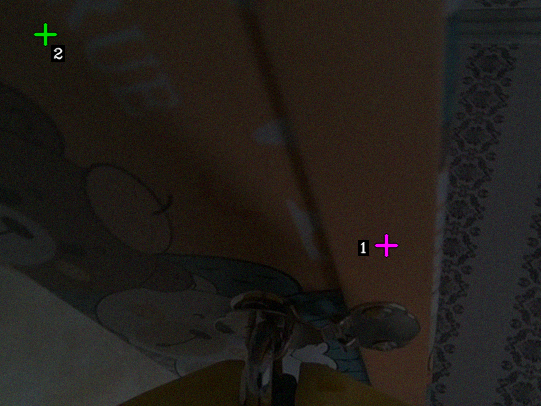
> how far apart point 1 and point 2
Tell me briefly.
Looks like 1.7in.
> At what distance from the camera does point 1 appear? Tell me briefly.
Close to 2.2in.
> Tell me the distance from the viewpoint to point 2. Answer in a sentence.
It's 1.5in away.
